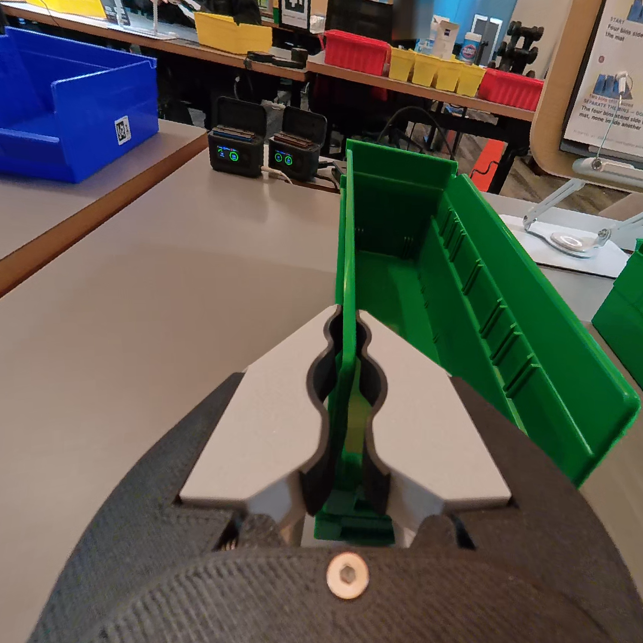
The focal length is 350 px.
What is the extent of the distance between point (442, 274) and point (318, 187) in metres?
0.369

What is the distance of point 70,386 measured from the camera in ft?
0.815

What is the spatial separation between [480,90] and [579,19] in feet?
5.114

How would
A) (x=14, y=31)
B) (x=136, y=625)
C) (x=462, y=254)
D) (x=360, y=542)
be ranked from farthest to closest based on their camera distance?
(x=14, y=31)
(x=462, y=254)
(x=360, y=542)
(x=136, y=625)

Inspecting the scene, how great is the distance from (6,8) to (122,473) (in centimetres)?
215.2

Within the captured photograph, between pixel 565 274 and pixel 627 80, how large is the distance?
22.7 cm

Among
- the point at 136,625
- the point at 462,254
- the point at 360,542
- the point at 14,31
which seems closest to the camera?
the point at 136,625

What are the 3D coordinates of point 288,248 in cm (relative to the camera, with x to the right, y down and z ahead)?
(-3.5, -8.6, 42.3)

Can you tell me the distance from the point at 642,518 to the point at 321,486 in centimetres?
28.2

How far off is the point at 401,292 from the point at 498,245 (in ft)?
0.376

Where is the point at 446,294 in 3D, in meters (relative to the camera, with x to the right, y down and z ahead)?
(0.101, -0.021, 0.267)

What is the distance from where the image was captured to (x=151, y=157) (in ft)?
1.829

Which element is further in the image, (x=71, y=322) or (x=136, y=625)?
(x=71, y=322)

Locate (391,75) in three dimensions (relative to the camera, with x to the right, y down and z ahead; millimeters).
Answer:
(321, -1072, 1548)

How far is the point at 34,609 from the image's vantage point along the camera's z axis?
0.522ft

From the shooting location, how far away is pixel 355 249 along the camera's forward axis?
0.370 m

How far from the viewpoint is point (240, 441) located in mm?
76

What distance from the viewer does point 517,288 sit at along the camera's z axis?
0.186 meters

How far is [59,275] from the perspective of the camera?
1.097 ft

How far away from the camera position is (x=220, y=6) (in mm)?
1976

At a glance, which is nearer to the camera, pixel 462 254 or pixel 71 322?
pixel 462 254

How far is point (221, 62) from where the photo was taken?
5.015 ft
